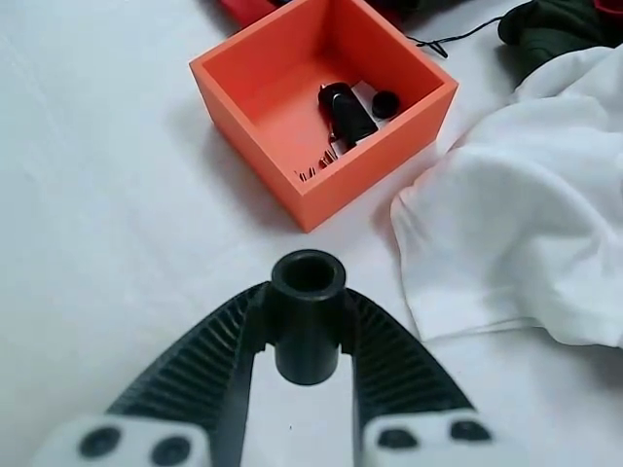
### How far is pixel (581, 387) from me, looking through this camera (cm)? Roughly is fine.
21 centimetres

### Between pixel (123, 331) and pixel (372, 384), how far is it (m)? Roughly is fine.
0.18 metres

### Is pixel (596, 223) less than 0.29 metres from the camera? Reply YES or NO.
YES

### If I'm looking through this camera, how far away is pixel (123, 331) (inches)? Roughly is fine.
9 inches

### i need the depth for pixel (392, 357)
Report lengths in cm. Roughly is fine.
10 centimetres

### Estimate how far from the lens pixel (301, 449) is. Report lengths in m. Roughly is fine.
0.21 metres

